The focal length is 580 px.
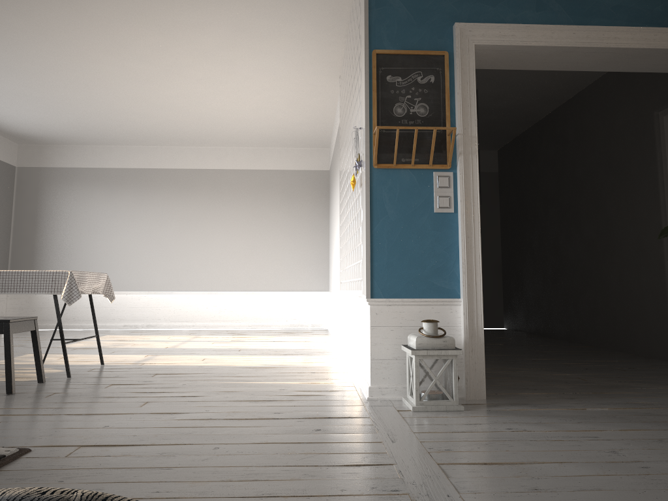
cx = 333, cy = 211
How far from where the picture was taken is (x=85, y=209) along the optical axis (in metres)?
9.44

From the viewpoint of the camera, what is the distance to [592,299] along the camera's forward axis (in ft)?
21.6

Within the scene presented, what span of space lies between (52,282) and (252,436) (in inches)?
97.2

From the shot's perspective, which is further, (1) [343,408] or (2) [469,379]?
(2) [469,379]

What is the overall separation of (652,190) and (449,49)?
2966 mm

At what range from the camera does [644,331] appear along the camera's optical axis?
5.58m

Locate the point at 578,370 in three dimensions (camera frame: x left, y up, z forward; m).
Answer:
(-1.98, -1.29, 4.67)

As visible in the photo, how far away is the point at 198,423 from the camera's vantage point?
2828 millimetres

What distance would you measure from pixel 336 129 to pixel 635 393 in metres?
4.82

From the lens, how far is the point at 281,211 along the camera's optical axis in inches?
378

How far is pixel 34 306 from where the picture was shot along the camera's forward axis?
362 inches

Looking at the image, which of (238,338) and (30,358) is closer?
(30,358)

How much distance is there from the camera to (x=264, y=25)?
520 cm

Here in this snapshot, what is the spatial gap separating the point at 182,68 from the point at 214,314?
176 inches

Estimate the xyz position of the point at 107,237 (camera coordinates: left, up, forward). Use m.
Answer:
(3.69, -0.44, 9.40)

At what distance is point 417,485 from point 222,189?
8.04 m

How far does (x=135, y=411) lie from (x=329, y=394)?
1.16m

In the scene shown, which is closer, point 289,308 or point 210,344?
point 210,344

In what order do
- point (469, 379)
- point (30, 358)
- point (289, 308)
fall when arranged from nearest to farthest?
point (469, 379), point (30, 358), point (289, 308)

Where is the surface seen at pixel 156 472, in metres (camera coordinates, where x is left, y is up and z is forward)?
(0.64, -0.94, 2.08)

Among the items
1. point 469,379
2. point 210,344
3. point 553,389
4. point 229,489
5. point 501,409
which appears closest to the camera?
point 229,489

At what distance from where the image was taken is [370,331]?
3.49 m

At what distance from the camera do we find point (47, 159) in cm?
952
